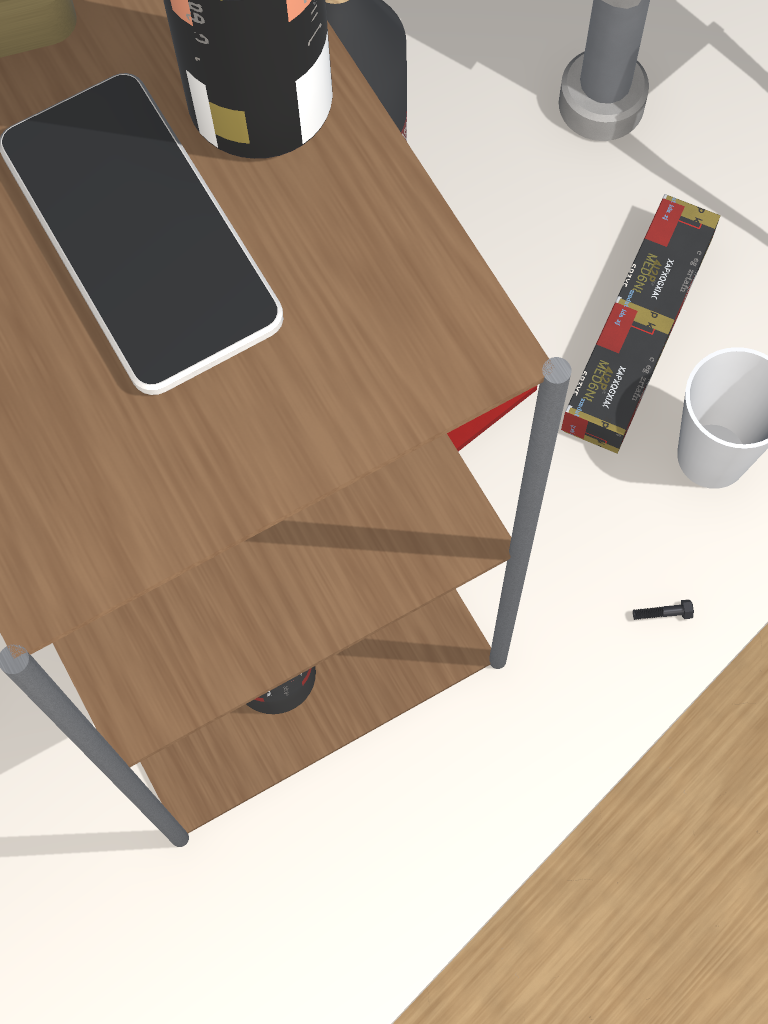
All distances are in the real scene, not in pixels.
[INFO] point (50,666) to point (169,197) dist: 54.4 centimetres
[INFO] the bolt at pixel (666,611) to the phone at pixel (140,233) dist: 58.9 centimetres
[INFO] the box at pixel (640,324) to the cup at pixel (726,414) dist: 9.2 centimetres
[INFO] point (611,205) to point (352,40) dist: 33.4 centimetres
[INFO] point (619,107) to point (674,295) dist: 16.9 centimetres
